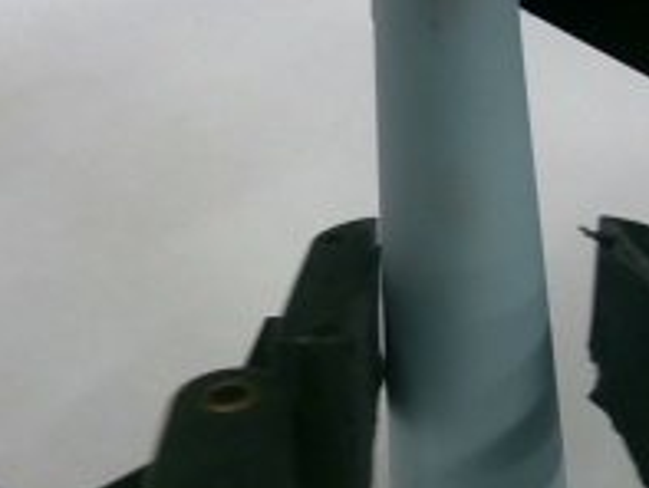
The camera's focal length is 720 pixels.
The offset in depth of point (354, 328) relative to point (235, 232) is -0.14 m.
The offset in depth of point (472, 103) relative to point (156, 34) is -0.20 m.
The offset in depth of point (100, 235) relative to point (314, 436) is 0.13 m.
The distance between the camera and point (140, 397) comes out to 0.17 m.
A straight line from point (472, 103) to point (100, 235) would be 0.15 m long.
